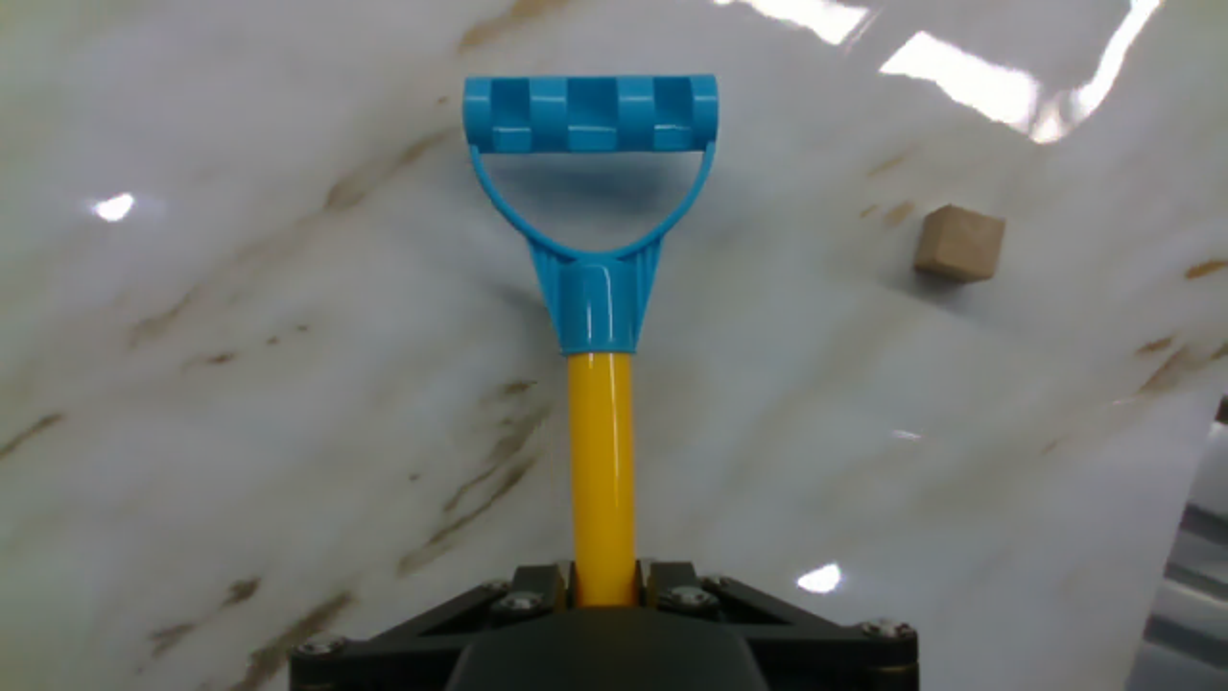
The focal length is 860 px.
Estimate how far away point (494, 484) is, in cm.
28.2
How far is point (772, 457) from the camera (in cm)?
28.8
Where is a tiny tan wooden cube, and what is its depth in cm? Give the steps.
Location: (962, 233)
Endpoints: (952, 277), (968, 212)
Apparent span = √((968 - 952)² + (277 - 212)²) = 67 px
True span ≈ 2.1 cm
Depth = focal length · true span / apparent span = 860 · 2.1 / 67 = 27.0 cm
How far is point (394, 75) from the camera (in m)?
0.286
